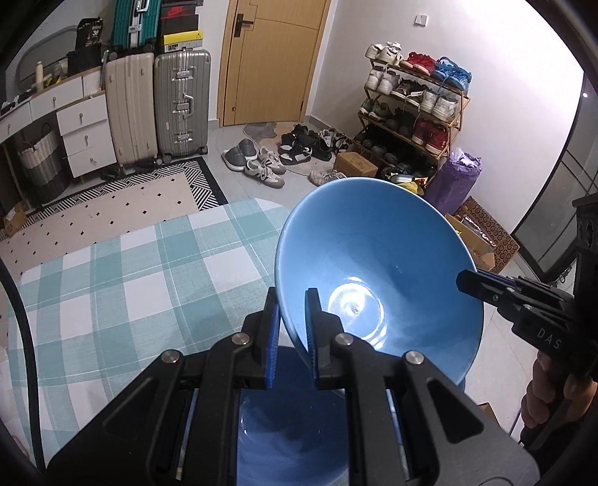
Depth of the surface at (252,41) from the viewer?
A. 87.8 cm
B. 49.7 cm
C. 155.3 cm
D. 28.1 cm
C.
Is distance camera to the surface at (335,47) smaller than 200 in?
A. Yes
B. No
A.
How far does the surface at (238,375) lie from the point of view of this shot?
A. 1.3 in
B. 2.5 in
B.
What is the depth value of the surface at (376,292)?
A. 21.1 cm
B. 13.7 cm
A.
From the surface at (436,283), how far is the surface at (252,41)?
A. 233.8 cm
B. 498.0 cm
A.
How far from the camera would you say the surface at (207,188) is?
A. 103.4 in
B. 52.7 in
B.
